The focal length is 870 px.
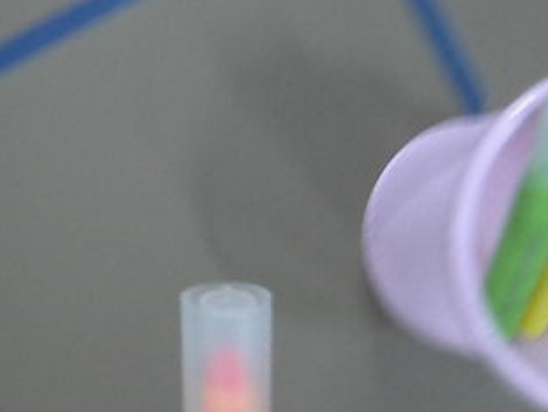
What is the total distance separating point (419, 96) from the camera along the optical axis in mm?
331

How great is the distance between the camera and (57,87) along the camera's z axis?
32.1 centimetres

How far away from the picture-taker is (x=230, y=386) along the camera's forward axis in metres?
0.141

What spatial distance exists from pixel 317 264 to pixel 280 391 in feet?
0.161

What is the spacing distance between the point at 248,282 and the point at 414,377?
0.071 m

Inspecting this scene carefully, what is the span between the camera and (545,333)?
27.2cm

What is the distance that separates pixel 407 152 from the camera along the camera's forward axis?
0.321m

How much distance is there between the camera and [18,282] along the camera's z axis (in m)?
0.318

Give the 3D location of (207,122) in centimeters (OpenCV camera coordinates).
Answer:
(-2.5, -3.1, 32.5)

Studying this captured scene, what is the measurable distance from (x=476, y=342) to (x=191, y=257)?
0.414 ft

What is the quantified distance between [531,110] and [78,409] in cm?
19.1

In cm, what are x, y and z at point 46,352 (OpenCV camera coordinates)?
(-8.4, 5.4, 31.8)

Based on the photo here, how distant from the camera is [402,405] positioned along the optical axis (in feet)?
1.070

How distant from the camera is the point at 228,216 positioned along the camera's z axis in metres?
0.324

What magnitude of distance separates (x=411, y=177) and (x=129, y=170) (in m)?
0.103

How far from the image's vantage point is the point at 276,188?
32.6 cm

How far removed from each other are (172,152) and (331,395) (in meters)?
0.108

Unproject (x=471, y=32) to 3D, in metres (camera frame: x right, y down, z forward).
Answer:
(0.076, -0.067, 0.333)
